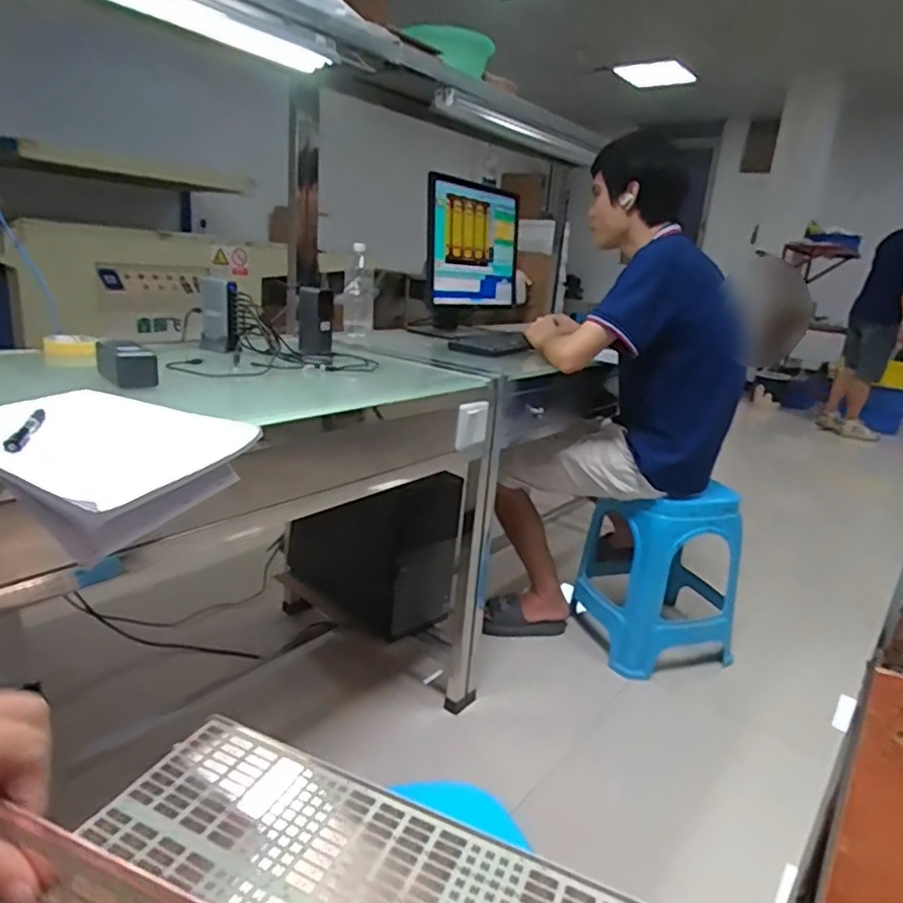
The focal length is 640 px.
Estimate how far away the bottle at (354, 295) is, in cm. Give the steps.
Opposite edges: (358, 241), (354, 338)
Physical span ~ 24.3 cm
Span in pixels = sqrt((358 - 354)**2 + (338 - 241)**2) = 97 px
Depth = focal length * physical span / span in pixels = 640 * 24.3 / 97 = 160.3 cm
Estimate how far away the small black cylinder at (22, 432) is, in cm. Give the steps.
Opposite edges: (45, 411), (5, 451)
Physical span ~ 5.5 cm
Span in pixels = sqrt((45 - 5)**2 + (451 - 411)**2) = 57 px
Depth = focal length * physical span / span in pixels = 640 * 5.5 / 57 = 61.8 cm
